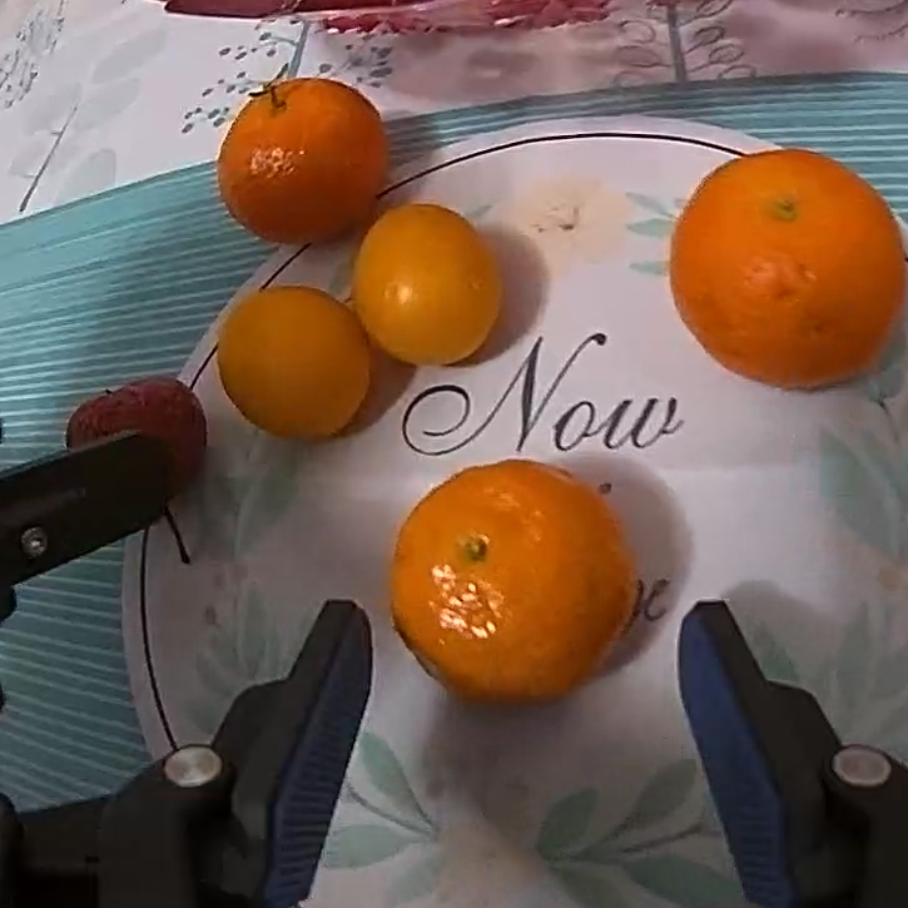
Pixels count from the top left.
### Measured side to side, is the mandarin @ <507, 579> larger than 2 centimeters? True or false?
true

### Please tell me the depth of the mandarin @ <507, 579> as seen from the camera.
11.0 centimeters

